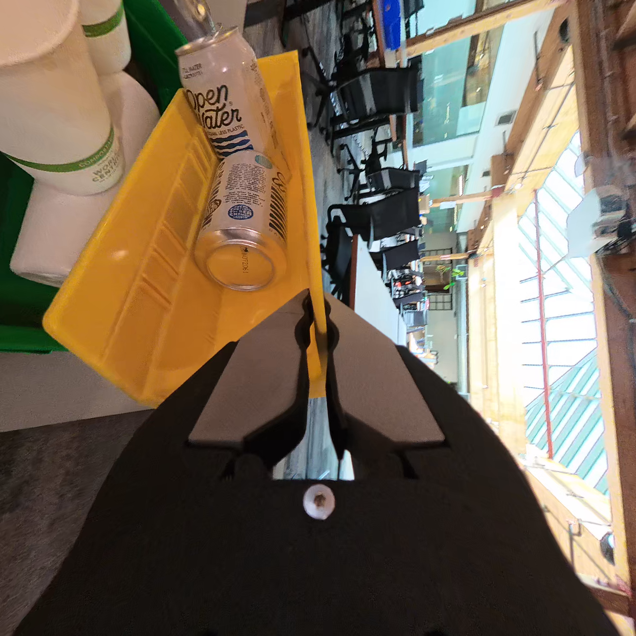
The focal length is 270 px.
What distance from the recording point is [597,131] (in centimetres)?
329.0

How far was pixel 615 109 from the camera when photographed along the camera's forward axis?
323.9 cm

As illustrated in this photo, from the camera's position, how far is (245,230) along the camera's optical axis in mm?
185

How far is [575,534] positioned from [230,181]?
6037 mm

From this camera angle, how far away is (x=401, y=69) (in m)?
2.06

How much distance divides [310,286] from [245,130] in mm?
179

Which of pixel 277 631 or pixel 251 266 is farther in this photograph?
pixel 251 266

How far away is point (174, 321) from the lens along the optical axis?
0.587 feet

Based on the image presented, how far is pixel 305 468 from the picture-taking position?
101.09 inches

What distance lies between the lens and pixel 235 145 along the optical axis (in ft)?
0.73

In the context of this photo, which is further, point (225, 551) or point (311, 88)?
point (311, 88)

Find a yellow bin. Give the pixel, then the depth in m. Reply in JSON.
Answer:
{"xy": [144, 275], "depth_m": 0.162}

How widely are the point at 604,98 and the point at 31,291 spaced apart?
5582 millimetres

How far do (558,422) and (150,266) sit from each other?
6.91 m

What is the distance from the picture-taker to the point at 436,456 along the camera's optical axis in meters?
0.06

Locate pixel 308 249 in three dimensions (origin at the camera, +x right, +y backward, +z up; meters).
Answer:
(-0.004, -0.126, 0.032)

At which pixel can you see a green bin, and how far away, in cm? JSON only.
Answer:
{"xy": [155, 44], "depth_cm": 25.0}

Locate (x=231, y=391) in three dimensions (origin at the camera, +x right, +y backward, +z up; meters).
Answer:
(-0.025, -0.076, -0.021)

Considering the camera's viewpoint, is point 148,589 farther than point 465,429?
No
